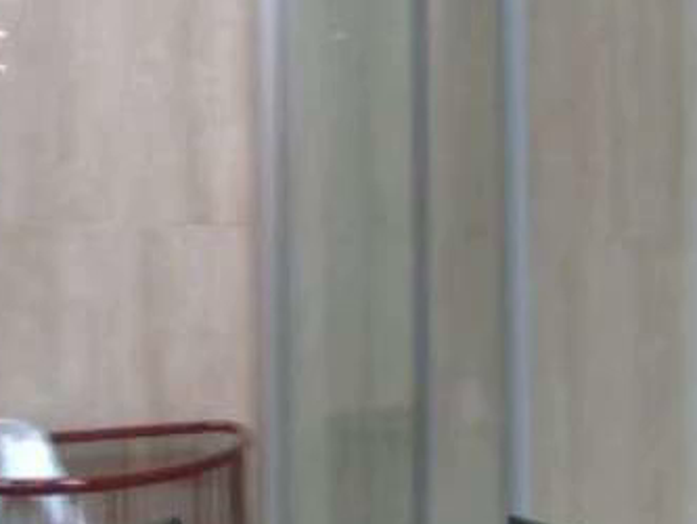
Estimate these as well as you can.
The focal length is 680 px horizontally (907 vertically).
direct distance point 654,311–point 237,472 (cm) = 79
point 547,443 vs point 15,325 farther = point 547,443
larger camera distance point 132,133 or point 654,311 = point 654,311
